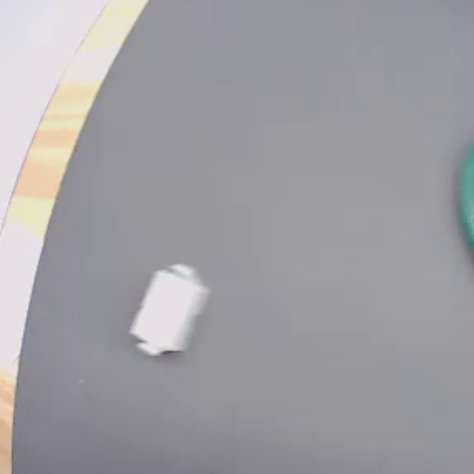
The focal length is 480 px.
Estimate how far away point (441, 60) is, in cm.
17.6
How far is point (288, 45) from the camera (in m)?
0.186
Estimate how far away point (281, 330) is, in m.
0.168
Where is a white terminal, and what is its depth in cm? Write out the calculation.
Location: (173, 300)
Edge pixels: (144, 299), (194, 322)
Span in the image = sqrt((194 - 144)**2 + (322 - 299)**2) = 55 px
Actual span ~ 2.0 cm
Depth = focal length * actual span / span in the image = 480 * 2.0 / 55 = 17.5 cm
